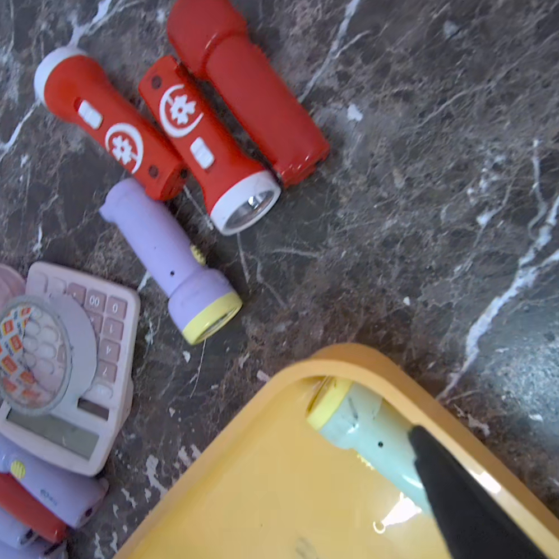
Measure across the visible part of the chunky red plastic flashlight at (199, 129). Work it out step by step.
Physical span ≈ 12.1 cm
Edges: (156, 62), (257, 220)
Apparent span = √((257 − 156)² + (220 − 62)²) = 188 px
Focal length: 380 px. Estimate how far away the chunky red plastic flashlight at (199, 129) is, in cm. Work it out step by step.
Depth = focal length × physical span / apparent span = 380 × 12.1 / 188 = 24.5 cm
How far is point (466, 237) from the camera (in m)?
0.23
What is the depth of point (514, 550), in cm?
6.1
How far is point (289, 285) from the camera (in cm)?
26.2
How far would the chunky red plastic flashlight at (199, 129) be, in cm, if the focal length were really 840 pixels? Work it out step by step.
Depth = focal length × physical span / apparent span = 840 × 12.1 / 188 = 54.1 cm
